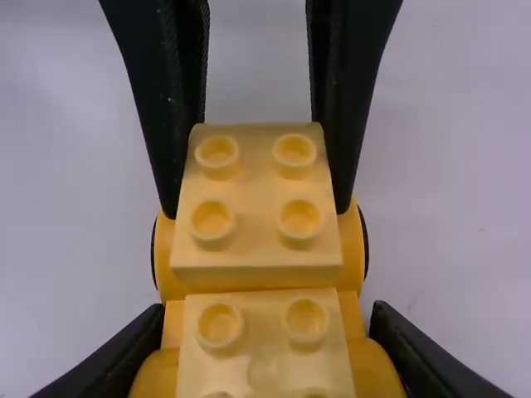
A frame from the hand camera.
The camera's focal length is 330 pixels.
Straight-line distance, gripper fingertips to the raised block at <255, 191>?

about 4.5 cm

